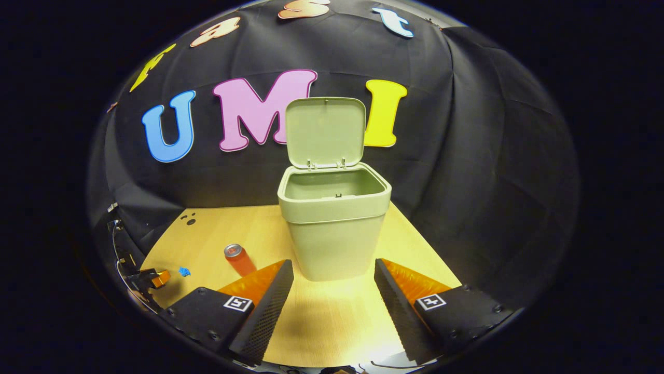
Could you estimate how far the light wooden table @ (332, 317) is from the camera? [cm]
Roughly 27.7 cm.
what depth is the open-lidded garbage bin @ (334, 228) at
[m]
Roughly 0.277 m.
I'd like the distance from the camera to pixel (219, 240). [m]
Roughly 0.506 m.
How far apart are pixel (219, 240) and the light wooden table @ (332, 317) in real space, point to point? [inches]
Roughly 19.7 in.
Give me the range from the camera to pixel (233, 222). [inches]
Roughly 24.6 in.
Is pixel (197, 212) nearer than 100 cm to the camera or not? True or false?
True.
